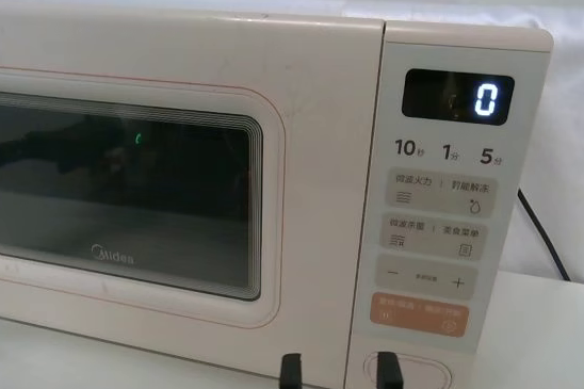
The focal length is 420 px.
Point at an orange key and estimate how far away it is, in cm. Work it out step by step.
Pixel: (419, 315)
Endpoints: (371, 306), (467, 322)
Size in the image = √((467 - 371)² + (322 - 306)²) = 97 px
True size ≈ 5.9 cm
Depth = focal length · true size / size in the image = 420 · 5.9 / 97 = 25.5 cm
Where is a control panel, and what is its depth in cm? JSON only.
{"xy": [447, 220], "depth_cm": 23.7}
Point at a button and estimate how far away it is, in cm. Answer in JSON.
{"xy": [412, 375], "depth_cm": 28.0}
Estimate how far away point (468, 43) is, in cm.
20.3
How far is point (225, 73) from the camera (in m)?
0.234
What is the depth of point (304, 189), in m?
0.250
